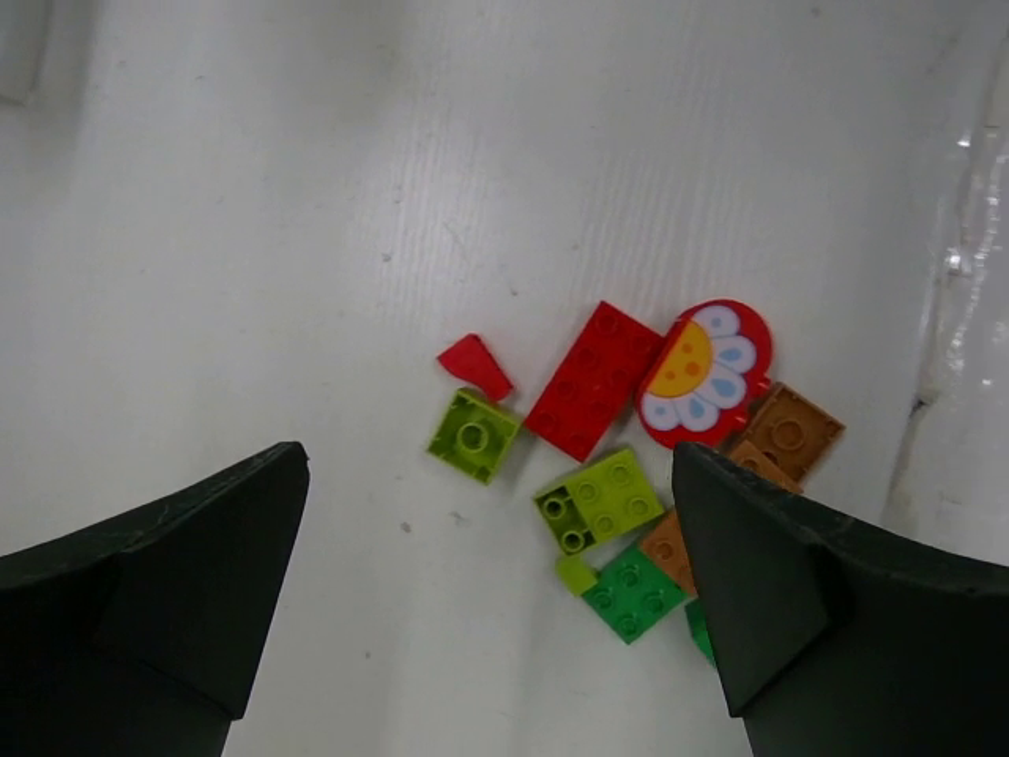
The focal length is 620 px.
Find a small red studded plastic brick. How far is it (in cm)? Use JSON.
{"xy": [615, 350], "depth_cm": 25.4}
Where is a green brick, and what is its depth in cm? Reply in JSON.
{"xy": [636, 595], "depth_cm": 27.2}
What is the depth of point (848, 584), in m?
0.072
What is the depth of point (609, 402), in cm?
25.7
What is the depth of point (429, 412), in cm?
29.1
